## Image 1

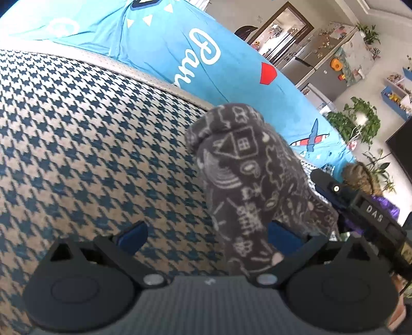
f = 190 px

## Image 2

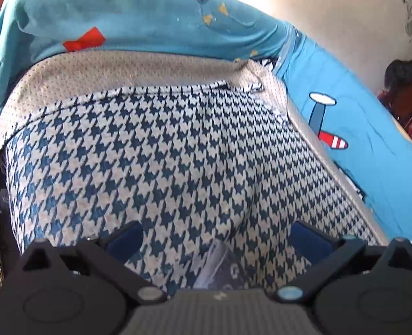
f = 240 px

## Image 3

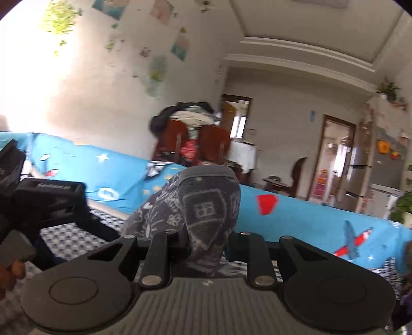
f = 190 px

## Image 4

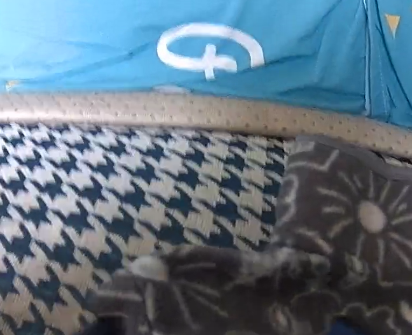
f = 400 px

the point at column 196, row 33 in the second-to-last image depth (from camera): 209.2 cm
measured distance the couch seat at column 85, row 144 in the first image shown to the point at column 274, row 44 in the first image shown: 471.4 cm
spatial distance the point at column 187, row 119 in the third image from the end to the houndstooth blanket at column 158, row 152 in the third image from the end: 8.4 cm
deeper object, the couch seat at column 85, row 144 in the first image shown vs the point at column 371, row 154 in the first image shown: the point at column 371, row 154 in the first image shown
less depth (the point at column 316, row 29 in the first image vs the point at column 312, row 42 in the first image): the point at column 312, row 42 in the first image
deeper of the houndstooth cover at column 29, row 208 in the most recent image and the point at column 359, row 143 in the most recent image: the point at column 359, row 143 in the most recent image
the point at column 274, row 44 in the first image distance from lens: 343.6 cm
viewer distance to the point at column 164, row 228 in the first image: 19.4 cm
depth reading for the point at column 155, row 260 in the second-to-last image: 6.9 cm
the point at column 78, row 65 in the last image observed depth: 29.2 cm
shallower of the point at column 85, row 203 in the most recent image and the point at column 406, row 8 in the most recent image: the point at column 85, row 203 in the most recent image
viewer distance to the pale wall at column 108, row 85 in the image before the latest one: 129.6 cm
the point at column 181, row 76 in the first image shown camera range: 35.5 cm
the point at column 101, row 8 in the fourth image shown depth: 27.7 cm
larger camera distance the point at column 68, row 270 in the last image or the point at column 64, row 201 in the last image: the point at column 64, row 201 in the last image
